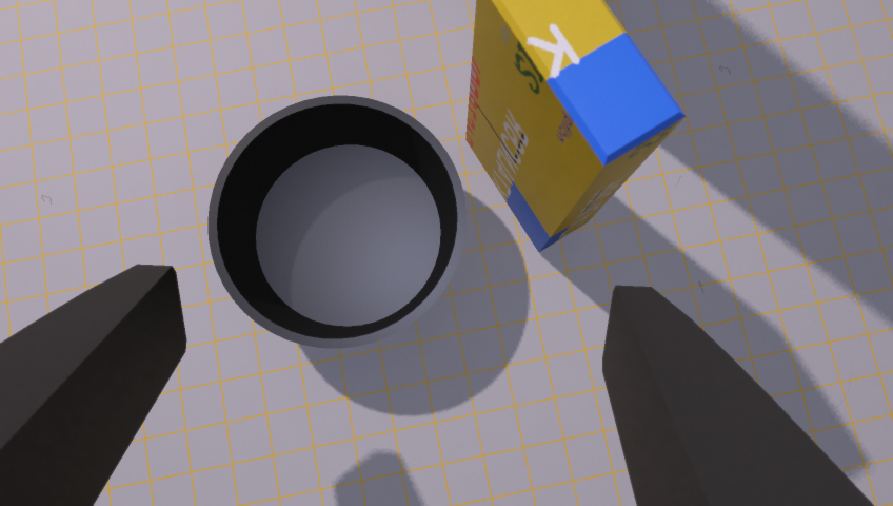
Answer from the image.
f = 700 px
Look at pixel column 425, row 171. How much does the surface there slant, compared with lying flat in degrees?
75

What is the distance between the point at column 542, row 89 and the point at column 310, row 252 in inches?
3

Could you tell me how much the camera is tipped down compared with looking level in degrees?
80

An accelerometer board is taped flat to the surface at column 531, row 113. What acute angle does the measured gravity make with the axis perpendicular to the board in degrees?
90

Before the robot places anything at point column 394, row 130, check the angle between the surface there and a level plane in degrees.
78

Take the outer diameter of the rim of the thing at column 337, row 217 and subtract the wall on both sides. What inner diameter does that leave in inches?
2

